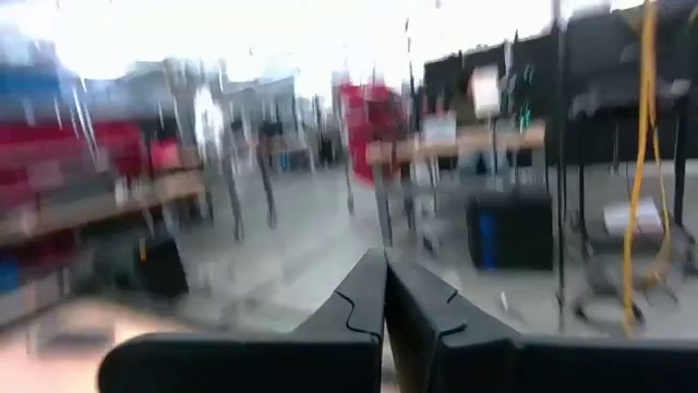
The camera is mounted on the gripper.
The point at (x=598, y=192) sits 2945 millimeters from the camera.
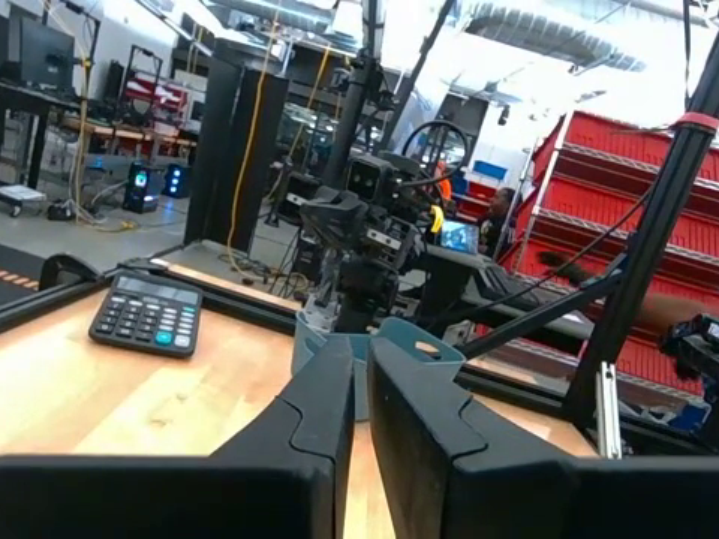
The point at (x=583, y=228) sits 2312 millimeters from the camera.
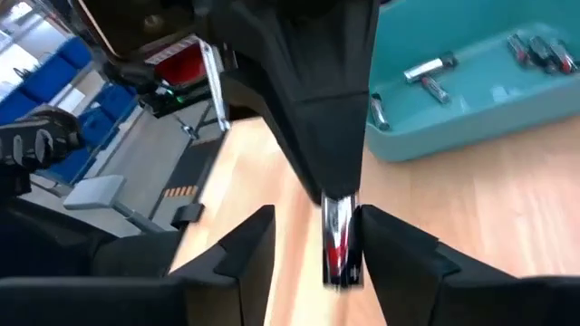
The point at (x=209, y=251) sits 68 millimeters from the camera.
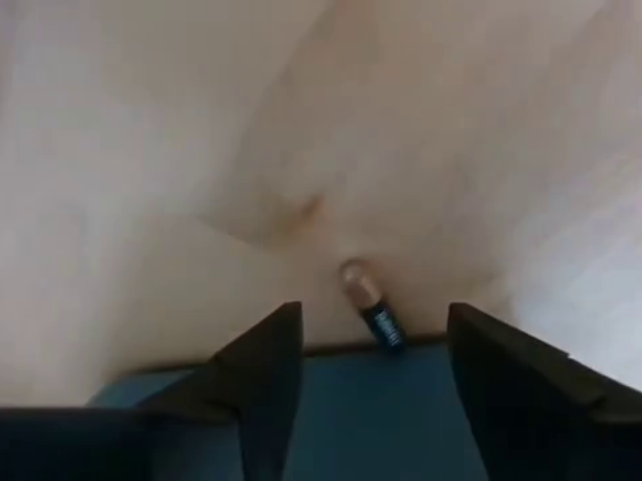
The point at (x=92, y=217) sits 118 millimeters from the camera.
